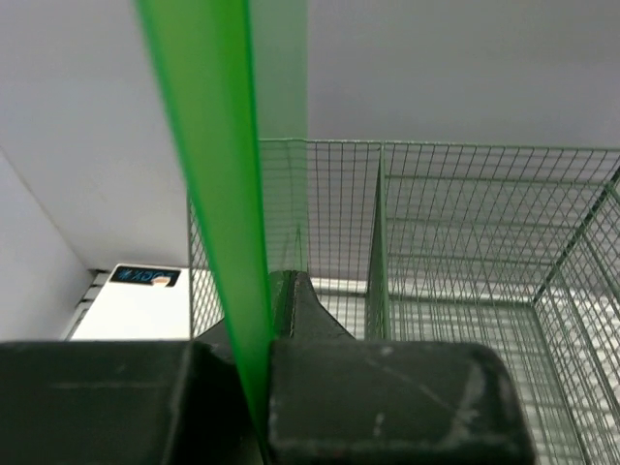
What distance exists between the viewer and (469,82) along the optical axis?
1.185 feet

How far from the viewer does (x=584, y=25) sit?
1.047 feet

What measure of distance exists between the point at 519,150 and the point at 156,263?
1.713 feet

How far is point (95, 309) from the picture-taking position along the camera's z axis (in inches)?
21.71

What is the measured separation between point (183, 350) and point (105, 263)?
2.173ft

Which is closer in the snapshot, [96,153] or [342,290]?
[96,153]

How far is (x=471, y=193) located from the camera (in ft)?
1.449

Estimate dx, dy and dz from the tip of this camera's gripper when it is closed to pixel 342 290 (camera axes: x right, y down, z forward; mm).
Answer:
(63, 61, 401)

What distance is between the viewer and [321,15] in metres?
0.336

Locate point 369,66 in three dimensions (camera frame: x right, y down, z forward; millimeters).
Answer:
(64, -162, 361)

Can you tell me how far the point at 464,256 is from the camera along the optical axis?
0.507m

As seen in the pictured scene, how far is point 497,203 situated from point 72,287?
0.628 m

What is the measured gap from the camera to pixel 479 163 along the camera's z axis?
1.359 feet

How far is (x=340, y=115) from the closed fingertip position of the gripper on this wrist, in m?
0.291

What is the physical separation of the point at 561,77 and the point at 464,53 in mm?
95

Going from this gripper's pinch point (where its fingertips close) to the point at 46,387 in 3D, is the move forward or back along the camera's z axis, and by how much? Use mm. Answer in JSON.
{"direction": "back", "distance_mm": 118}

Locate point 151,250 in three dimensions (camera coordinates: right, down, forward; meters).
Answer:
(-0.232, 0.022, 0.583)

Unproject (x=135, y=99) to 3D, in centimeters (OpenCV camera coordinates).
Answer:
(-18.2, -14.9, 41.1)

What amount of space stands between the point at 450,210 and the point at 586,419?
0.266 meters

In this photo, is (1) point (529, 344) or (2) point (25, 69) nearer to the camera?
(2) point (25, 69)

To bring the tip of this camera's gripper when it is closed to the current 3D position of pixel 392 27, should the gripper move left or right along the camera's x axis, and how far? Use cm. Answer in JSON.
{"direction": "right", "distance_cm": 8.6}

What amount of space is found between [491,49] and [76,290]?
0.652 metres

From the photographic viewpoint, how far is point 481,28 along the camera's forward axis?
329 mm

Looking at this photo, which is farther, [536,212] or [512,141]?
[536,212]

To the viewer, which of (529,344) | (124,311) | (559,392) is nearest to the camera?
(559,392)

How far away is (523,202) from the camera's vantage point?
442 mm

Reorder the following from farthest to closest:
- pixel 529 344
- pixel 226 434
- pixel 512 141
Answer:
pixel 529 344
pixel 512 141
pixel 226 434
